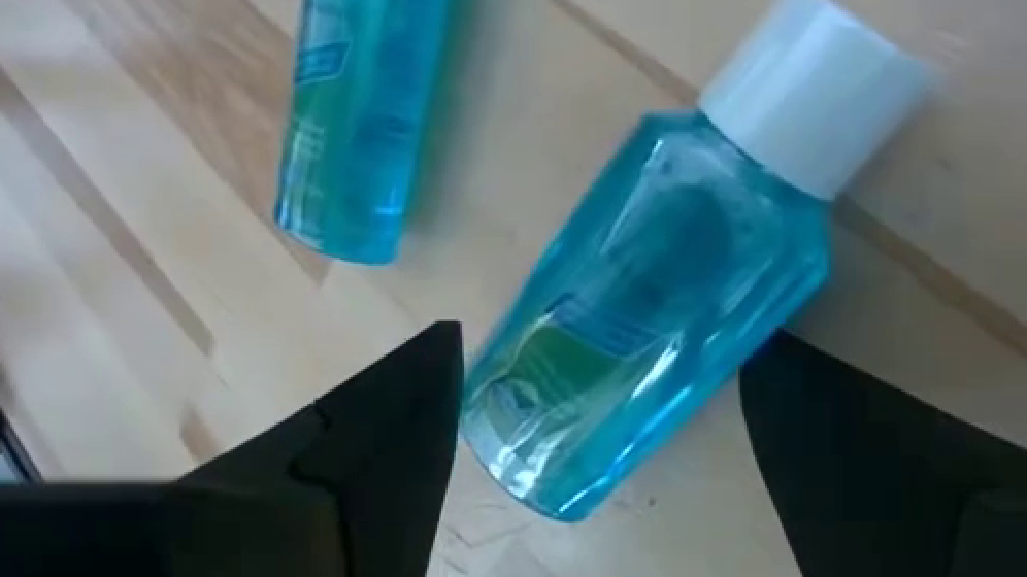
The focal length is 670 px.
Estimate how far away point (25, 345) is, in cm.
24.6
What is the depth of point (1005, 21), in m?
0.08
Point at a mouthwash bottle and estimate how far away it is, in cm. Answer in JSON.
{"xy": [683, 264], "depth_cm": 8.8}
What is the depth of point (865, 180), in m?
0.09
